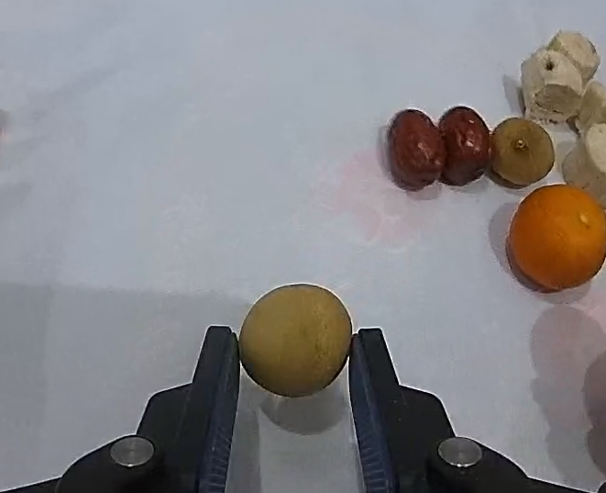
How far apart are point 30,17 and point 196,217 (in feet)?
0.432

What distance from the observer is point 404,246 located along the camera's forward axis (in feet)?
0.582

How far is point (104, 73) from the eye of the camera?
0.654 ft

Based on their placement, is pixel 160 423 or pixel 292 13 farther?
pixel 292 13

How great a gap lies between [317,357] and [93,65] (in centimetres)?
15.1

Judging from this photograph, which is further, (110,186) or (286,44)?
(286,44)

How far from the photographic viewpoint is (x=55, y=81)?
0.638 ft

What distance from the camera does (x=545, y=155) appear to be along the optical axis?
0.185 meters

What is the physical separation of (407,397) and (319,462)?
5.1 centimetres

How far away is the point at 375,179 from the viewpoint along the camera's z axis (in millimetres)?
190

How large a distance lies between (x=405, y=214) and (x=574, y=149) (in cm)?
7.9

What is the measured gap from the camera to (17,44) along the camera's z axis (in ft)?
0.669

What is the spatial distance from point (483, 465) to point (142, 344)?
0.327ft

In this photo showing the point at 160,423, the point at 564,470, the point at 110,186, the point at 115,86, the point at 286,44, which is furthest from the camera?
the point at 286,44

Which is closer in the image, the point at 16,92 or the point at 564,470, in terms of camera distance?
the point at 564,470

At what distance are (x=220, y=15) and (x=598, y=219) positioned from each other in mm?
170

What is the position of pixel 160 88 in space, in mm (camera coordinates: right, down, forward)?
(-53, -58, 199)

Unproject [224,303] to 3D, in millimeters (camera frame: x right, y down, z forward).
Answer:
(-22, 16, 158)

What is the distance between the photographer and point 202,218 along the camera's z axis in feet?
0.563

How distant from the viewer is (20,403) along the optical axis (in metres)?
0.133

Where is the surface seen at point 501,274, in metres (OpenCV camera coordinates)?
(0.065, 0.010, 0.177)

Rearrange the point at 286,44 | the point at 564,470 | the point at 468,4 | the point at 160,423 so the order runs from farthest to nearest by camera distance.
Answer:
the point at 468,4 > the point at 286,44 > the point at 564,470 > the point at 160,423

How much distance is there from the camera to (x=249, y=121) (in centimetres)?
19.5
